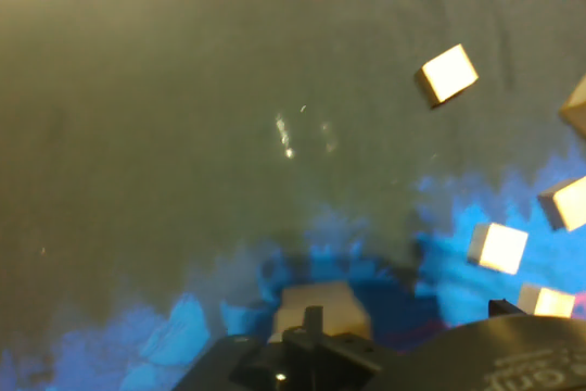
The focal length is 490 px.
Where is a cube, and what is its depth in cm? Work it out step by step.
Location: (571, 205)
Edge pixels: (560, 182), (582, 225)
Size in the image = sqrt((582 - 560)**2 + (225 - 182)**2) = 48 px
Actual size ~ 3.6 cm
Distance = focal length * actual size / size in the image = 490 * 3.6 / 48 = 36.8 cm
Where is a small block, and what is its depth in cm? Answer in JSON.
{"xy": [543, 302], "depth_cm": 37.9}
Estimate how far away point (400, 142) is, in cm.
39.8
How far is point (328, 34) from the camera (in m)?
0.393
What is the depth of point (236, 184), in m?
0.388
